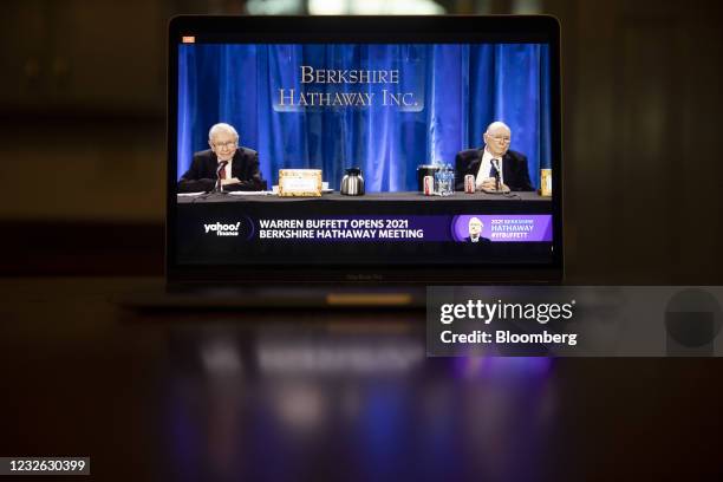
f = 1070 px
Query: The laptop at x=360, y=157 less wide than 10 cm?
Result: No.
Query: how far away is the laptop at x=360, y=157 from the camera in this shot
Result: 82.5 cm.
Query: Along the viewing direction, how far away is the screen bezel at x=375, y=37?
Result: 83.6 cm.
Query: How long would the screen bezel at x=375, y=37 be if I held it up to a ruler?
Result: 30.4 cm.
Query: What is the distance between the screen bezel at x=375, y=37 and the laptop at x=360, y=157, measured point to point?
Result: 9.6 cm.
